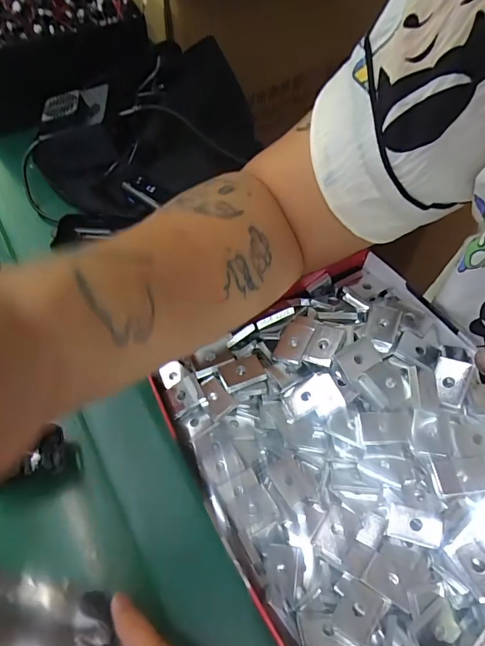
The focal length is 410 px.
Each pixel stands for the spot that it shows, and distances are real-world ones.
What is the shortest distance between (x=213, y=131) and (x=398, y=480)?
15.96 inches

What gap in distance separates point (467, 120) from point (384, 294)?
13.5 cm

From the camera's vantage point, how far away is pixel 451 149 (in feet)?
0.67

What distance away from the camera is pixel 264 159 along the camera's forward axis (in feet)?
0.89

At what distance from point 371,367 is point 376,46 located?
6.42 inches

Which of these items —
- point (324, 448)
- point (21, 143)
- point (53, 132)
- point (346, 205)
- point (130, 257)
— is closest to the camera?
point (130, 257)

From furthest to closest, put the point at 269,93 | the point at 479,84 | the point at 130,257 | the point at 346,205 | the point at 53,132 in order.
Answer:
the point at 269,93 > the point at 53,132 > the point at 346,205 > the point at 479,84 > the point at 130,257

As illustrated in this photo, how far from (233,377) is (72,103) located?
36.7 centimetres

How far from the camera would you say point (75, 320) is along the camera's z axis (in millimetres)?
121

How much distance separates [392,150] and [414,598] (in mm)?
227

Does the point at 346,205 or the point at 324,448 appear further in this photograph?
the point at 324,448

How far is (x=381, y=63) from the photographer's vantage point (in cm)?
21.2

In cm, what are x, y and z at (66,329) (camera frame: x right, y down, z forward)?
(-5.2, 0.3, 11.7)

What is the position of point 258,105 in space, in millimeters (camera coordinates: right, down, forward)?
(25, -360, 762)

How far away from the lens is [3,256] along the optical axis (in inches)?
17.71

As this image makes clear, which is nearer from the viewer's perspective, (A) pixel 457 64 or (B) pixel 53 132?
(A) pixel 457 64

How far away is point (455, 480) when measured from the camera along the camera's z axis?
22.9cm

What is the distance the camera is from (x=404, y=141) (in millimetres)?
210

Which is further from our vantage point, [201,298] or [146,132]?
[146,132]

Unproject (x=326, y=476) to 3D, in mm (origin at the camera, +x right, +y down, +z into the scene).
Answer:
(54, 101, 252)

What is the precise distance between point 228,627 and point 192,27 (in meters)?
0.76

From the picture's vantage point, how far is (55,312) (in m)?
0.12

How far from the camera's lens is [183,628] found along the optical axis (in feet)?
0.78
